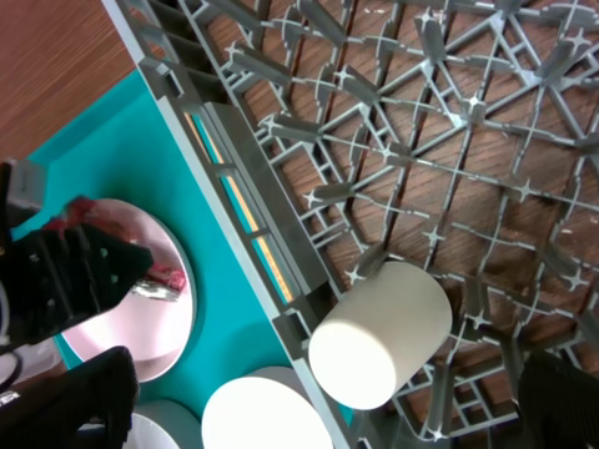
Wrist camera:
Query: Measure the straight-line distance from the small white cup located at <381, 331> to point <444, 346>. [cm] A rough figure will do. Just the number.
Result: 11
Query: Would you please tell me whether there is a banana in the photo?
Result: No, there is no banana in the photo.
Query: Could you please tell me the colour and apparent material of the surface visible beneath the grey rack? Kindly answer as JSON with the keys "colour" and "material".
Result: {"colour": "brown", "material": "wood"}
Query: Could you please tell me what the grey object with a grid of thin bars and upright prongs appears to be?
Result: It appears to be a dish rack.
